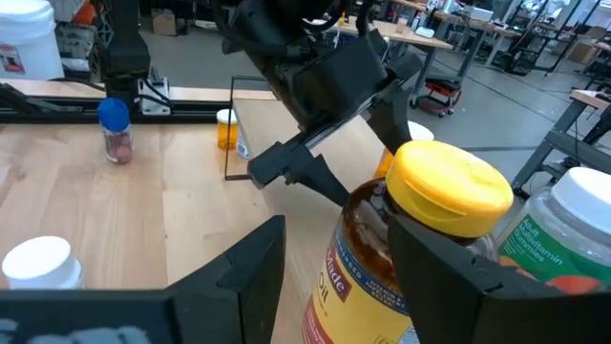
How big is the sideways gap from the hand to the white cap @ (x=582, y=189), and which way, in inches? 6.0 right
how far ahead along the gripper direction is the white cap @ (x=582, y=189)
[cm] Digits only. 6.9
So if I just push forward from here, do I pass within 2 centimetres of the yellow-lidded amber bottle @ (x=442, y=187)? no
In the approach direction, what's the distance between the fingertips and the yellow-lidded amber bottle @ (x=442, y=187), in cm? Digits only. 1.1
